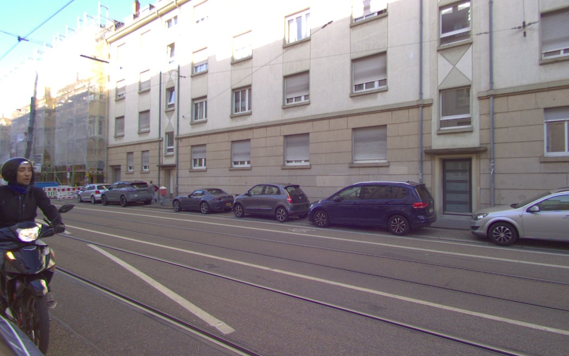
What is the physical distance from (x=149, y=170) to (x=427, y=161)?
2100 centimetres

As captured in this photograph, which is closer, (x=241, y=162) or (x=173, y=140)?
(x=241, y=162)

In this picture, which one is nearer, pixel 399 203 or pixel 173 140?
pixel 399 203

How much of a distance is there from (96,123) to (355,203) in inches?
1097

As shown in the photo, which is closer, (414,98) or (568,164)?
(568,164)

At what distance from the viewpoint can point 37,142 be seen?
37.7m

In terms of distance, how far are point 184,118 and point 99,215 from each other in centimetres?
1002

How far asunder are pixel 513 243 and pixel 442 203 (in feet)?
16.0

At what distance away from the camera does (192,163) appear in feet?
76.8

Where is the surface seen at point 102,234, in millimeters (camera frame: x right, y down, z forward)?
(-5183, 1551, 9436)

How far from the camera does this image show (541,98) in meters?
11.4

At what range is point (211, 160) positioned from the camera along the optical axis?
862 inches

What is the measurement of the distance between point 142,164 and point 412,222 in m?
23.5

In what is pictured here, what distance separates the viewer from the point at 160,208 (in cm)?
1943

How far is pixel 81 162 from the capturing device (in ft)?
99.2

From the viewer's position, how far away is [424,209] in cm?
993

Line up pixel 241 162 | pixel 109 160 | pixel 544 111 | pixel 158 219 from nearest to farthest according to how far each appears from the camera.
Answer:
1. pixel 544 111
2. pixel 158 219
3. pixel 241 162
4. pixel 109 160

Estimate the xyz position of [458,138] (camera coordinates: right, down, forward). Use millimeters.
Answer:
(6760, -1499, 12927)

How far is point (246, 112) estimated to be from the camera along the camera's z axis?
20229 millimetres

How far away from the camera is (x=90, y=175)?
33.0 meters

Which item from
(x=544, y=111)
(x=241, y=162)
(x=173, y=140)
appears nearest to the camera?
(x=544, y=111)

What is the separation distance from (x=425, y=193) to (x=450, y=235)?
4.79 feet

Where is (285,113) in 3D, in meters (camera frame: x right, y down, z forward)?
(0.07, -3.40, 18.09)
